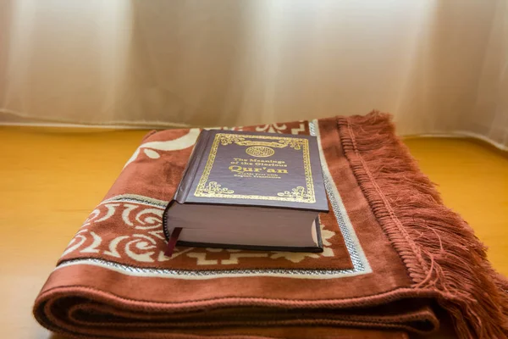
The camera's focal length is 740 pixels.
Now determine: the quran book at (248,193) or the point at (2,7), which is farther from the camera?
the point at (2,7)
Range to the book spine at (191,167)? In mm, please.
663mm
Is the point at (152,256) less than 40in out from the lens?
yes
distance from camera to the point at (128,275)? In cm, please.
58cm
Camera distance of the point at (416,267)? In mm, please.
585mm
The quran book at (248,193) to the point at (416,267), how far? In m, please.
0.15m
